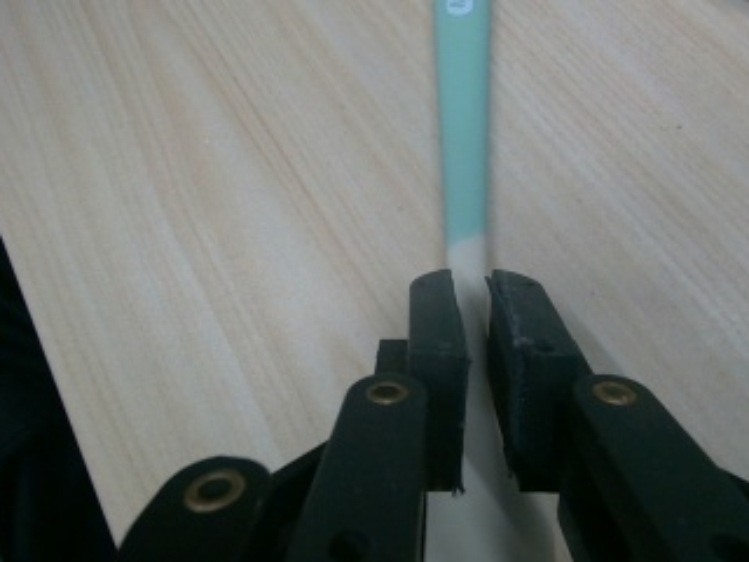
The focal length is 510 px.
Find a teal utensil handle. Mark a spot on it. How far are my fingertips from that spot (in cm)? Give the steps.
Where the fingertips would meet: pixel (467, 310), depth: about 11.2 cm
Teal utensil handle: pixel (466, 214), depth: about 12.2 cm
Forward = object depth - fingertip depth = 12.2 - 11.2 = 1.0 cm
Right of the fingertips: about 0.1 cm
Down from the fingertips: about -2.2 cm
Total distance = sqrt(forward^2 + right^2 + down^2) = sqrt(1.0^2 + 0.1^2 + (-2.2)^2) = 2.4 cm
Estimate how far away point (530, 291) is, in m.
0.087
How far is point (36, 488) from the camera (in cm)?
17.9
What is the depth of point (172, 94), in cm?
14.7
